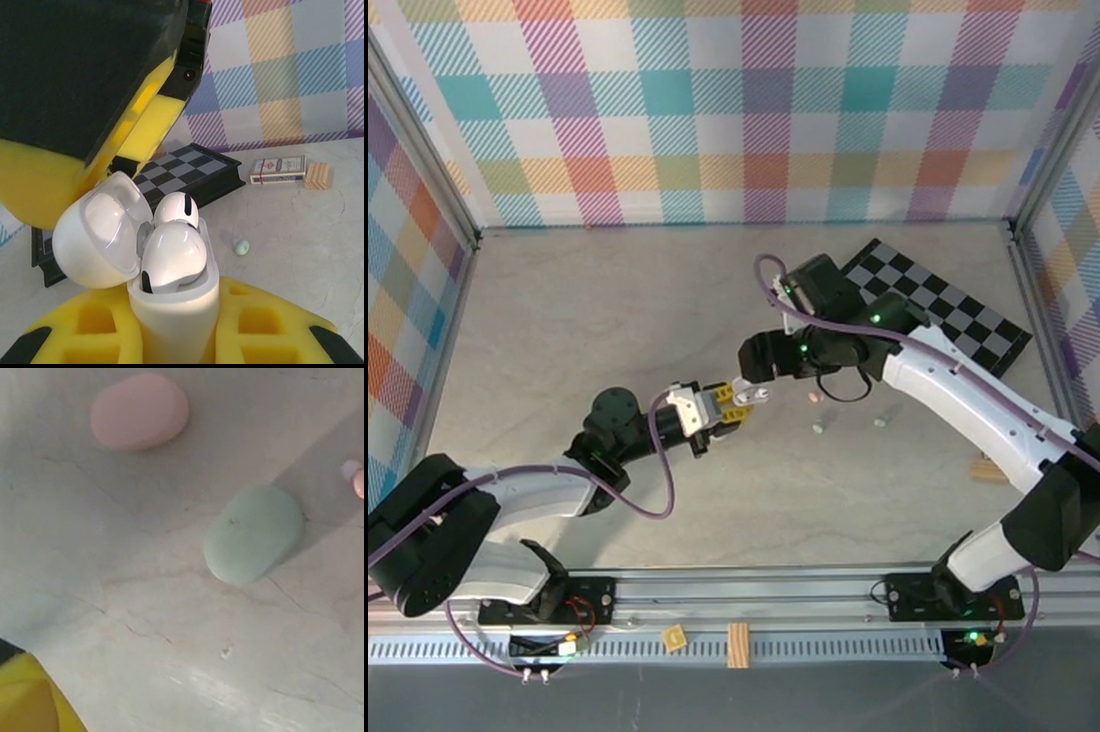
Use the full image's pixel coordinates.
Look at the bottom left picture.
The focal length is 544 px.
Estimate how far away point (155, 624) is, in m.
0.34
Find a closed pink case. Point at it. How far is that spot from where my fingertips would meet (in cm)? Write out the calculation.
Where the fingertips would meet: at (258, 708), depth ≈ 9.3 cm
Closed pink case: at (140, 412), depth ≈ 32.0 cm
Ahead = object depth - fingertip depth = 32.0 - 9.3 = 22.7 cm
Right of the fingertips ≈ -6.6 cm
Down from the fingertips ≈ -8.9 cm
Straight-line distance = √(ahead² + right² + down²) = √(22.7² + (-6.6)² + (-8.9)²) = 25.3 cm
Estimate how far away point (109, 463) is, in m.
0.35
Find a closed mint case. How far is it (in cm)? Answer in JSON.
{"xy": [253, 534], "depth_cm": 29.0}
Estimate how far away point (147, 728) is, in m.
0.34
